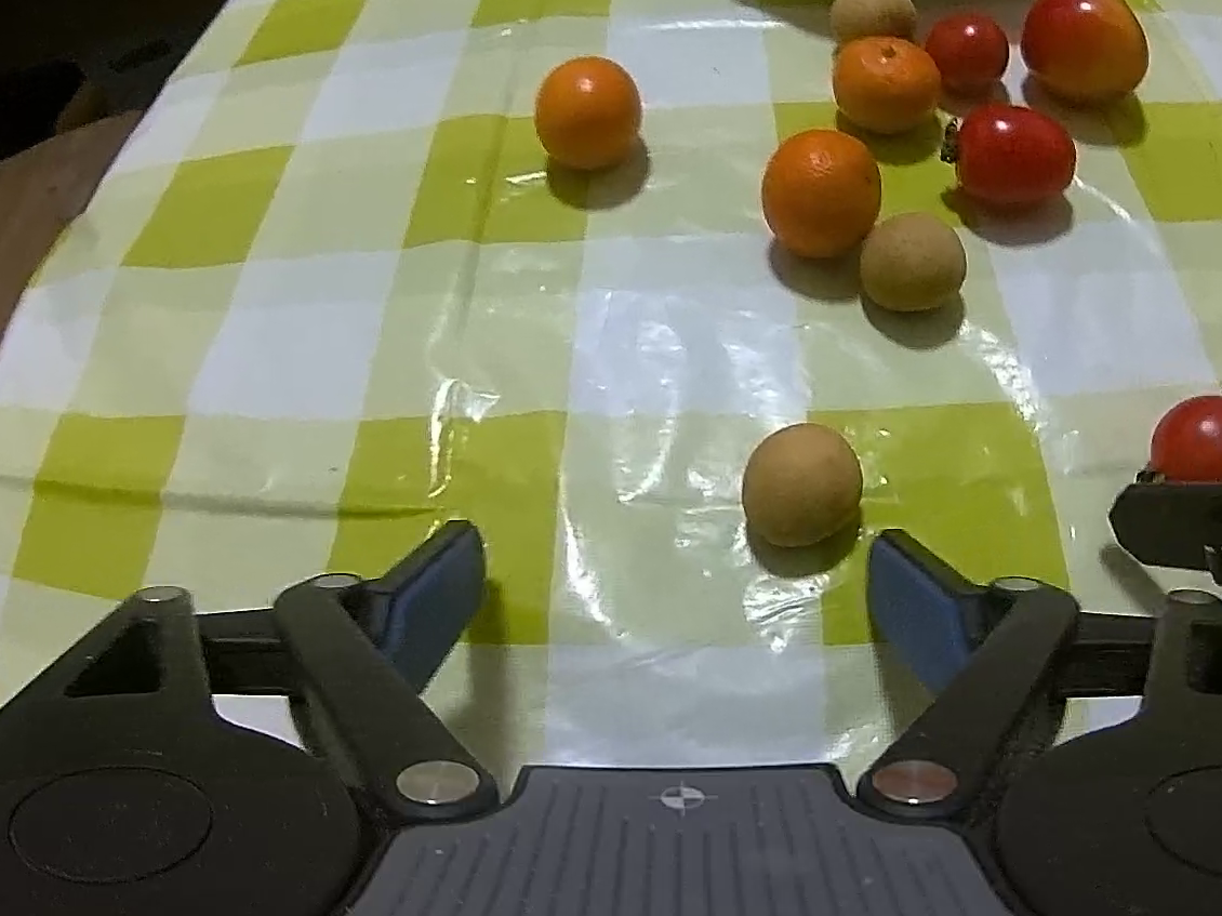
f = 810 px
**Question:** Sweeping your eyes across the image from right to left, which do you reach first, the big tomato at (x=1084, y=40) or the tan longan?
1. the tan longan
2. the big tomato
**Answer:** 2.

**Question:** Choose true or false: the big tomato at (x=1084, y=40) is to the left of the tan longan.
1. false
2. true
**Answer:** 1.

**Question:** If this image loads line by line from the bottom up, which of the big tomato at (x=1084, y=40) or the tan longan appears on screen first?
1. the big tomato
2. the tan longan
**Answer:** 2.

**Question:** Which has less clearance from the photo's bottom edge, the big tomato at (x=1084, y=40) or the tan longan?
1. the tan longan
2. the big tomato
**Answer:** 1.

